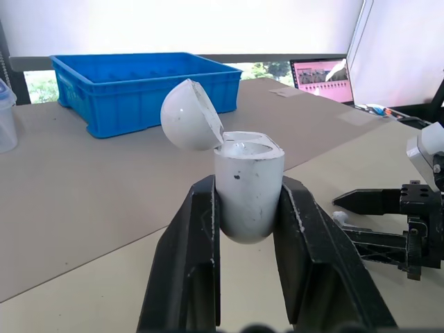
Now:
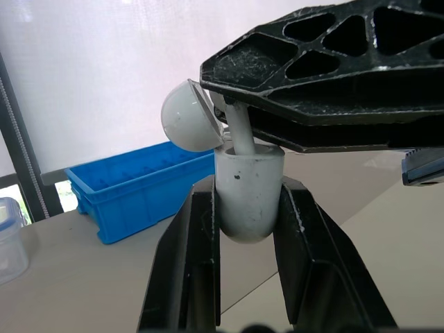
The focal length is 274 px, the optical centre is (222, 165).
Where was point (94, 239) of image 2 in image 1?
[84, 133]
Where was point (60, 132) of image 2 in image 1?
[36, 12]
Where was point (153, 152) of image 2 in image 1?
[143, 60]
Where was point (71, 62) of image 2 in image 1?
out of view
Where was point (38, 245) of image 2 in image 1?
[23, 128]
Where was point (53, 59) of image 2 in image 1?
out of view
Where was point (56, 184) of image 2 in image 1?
[26, 73]
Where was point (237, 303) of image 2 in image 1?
hidden
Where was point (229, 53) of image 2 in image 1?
moved
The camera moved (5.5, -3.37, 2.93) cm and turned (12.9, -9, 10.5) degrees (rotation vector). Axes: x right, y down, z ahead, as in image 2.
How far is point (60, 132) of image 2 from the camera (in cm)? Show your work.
Same point in image 1: (36, 12)
Lens distortion: small
With the camera's turn undone = (36, 12) rotated by (-12.9, 9, -10.5) degrees = (89, 120)
Parallax in x = 89 - 60 = 29 px
Pixels from centre = 89 - 222 = -133 px
Depth = (focal length · move right - pixels from centre · move ahead) / parallax = (274 · 5.5 - (-133) · 2.93) / 29 = (1507 - (-389.69)) / 29 = 1896.69 / 29 = 65.4 cm
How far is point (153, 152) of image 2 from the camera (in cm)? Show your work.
Same point in image 1: (143, 60)
Lens distortion: small
With the camera's turn undone = (143, 60) rotated by (-12.9, 9, -10.5) degrees = (180, 139)
Parallax in x = 180 - 153 = 27 px
Pixels from centre = 180 - 222 = -42 px
Depth = (focal length · move right - pixels from centre · move ahead) / parallax = (274 · 5.5 - (-42) · 2.93) / 27 = (1507 - (-123.06)) / 27 = 1630.06 / 27 = 60.4 cm
